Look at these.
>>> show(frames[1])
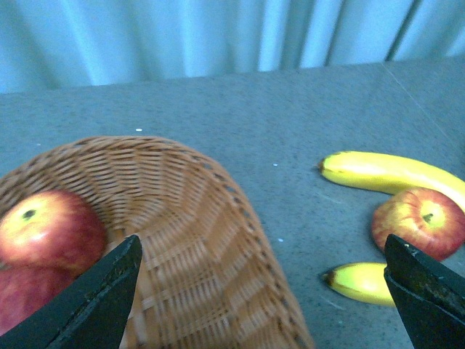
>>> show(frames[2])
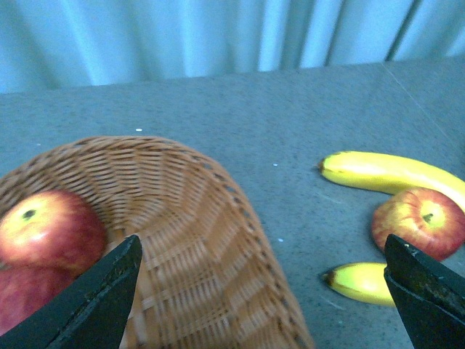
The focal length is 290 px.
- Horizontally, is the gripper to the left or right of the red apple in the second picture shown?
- right
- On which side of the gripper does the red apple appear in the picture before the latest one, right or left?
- left
